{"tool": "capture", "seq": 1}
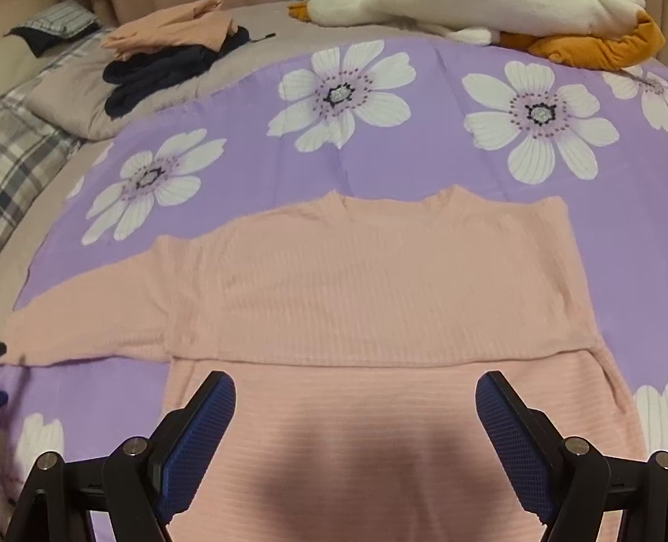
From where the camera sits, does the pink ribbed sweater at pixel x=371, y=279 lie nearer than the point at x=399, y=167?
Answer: yep
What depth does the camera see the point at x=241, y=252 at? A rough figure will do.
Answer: 13 in
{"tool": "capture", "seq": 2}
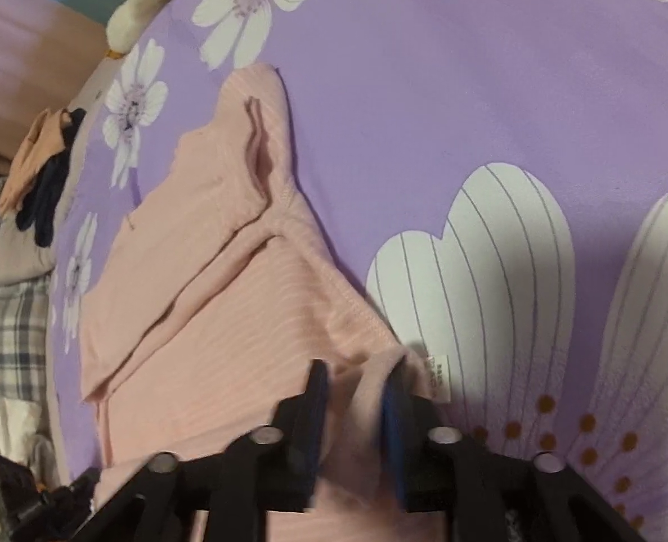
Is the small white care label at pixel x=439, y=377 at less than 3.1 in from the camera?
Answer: nope
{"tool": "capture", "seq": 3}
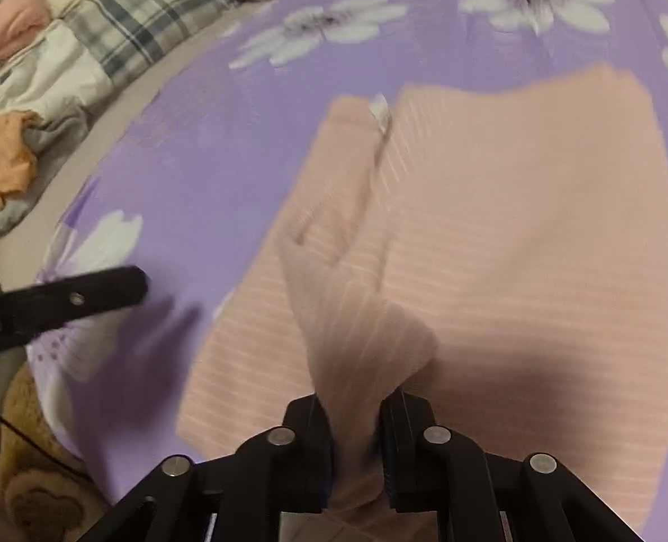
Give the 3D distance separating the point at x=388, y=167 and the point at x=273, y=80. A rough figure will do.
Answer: 10 in
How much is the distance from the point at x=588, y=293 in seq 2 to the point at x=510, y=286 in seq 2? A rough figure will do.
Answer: 1 in
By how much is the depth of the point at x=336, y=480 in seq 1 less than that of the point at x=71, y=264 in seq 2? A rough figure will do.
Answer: 15 in
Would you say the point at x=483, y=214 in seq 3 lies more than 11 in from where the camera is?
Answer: nope
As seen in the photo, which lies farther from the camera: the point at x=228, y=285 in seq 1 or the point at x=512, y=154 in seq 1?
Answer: the point at x=512, y=154 in seq 1
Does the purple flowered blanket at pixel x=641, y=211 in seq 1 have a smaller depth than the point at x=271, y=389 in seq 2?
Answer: nope
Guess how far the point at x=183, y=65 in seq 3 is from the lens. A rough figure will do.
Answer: 19 in
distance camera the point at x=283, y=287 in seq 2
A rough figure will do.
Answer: 6 in
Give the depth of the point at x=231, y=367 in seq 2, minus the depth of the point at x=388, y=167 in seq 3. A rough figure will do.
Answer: 1 in
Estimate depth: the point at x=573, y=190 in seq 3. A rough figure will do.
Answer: 5 in
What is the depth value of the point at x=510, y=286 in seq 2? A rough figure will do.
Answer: 4 in
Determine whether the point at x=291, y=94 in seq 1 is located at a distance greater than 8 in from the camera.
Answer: yep
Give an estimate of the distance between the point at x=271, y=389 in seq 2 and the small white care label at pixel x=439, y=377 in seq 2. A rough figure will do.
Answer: 3 in
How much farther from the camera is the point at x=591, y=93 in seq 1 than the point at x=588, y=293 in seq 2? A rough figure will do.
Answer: 11 in
